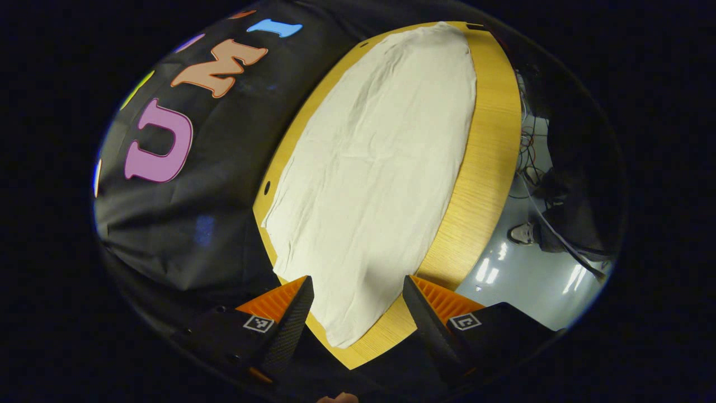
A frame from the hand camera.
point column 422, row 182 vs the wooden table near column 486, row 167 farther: point column 422, row 182
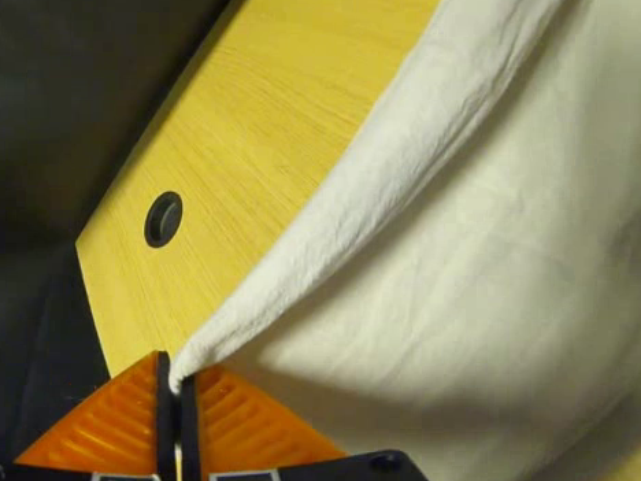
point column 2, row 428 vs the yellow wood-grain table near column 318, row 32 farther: point column 2, row 428
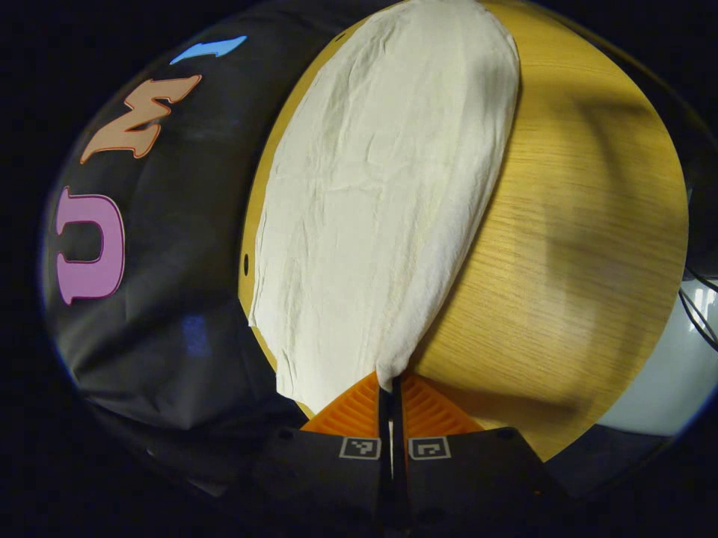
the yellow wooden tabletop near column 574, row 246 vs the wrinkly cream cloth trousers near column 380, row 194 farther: the wrinkly cream cloth trousers
